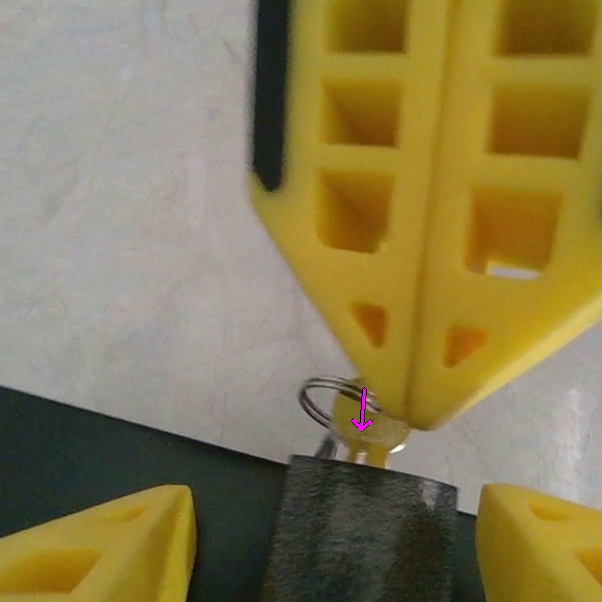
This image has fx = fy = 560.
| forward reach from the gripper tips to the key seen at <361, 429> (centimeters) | 1.0 |
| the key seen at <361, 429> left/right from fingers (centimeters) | 0.4 right |
